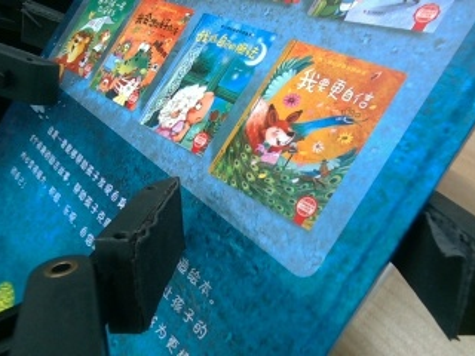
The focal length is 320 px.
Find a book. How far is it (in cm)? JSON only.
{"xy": [296, 141], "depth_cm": 8.8}
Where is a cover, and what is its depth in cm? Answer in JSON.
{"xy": [267, 288], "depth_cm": 8.2}
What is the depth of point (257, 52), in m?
0.101
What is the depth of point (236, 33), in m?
0.109
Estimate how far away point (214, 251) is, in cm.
9.1
